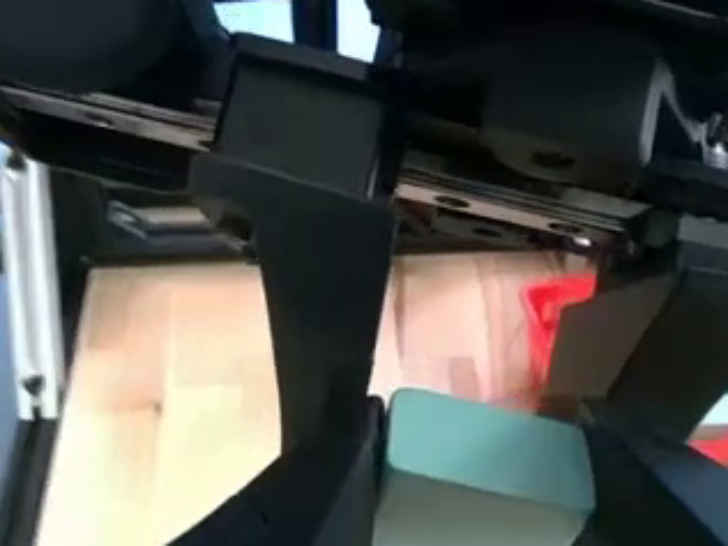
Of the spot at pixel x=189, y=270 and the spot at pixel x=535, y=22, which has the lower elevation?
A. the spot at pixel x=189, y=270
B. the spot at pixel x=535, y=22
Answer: A. the spot at pixel x=189, y=270
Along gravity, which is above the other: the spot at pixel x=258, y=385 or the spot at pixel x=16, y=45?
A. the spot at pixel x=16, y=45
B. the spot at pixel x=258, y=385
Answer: A. the spot at pixel x=16, y=45
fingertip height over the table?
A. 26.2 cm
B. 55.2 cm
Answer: A. 26.2 cm
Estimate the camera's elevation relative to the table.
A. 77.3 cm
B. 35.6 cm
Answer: B. 35.6 cm
